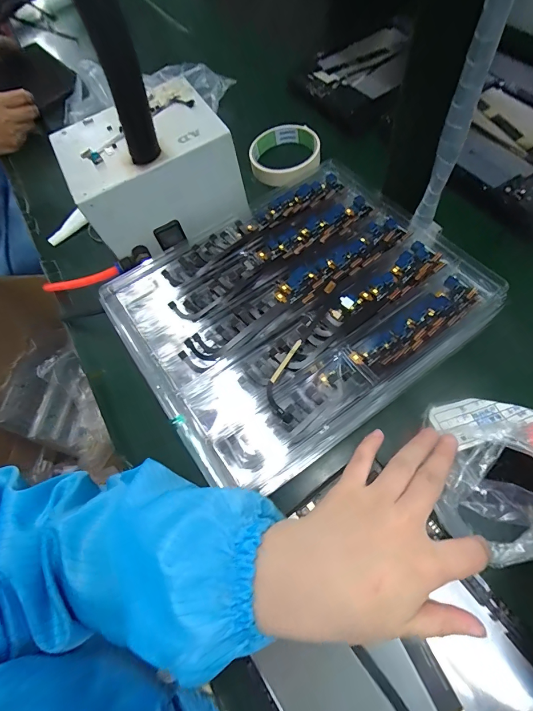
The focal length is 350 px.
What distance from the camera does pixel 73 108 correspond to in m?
0.53

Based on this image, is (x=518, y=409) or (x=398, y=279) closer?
(x=518, y=409)

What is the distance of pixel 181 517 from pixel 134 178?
286 mm

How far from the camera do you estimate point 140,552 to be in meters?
0.19

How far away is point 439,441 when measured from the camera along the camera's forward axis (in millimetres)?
247

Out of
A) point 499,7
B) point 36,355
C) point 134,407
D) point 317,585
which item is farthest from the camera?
point 36,355

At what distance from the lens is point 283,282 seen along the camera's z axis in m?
0.30

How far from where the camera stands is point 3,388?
0.70 meters

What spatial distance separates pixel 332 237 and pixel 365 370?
13.4cm

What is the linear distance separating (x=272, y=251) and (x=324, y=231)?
5.4 cm

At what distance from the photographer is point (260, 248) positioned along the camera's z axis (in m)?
0.32

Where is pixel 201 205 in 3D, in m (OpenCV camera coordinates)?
(-0.067, -0.155, 0.361)

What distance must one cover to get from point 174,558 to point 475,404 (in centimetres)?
23.6

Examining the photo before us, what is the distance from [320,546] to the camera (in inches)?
7.43

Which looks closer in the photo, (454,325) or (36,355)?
(454,325)

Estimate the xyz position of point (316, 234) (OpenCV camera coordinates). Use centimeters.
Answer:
(4.7, -11.4, 32.8)

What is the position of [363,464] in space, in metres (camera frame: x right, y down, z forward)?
(0.064, 0.072, 0.232)

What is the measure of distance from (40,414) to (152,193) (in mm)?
595

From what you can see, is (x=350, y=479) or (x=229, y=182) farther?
(x=229, y=182)

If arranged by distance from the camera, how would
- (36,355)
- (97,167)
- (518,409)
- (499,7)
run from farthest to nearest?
(36,355) → (97,167) → (518,409) → (499,7)

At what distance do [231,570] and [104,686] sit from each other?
0.617 feet

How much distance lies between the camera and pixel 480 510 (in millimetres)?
255

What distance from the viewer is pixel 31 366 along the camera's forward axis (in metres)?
0.72
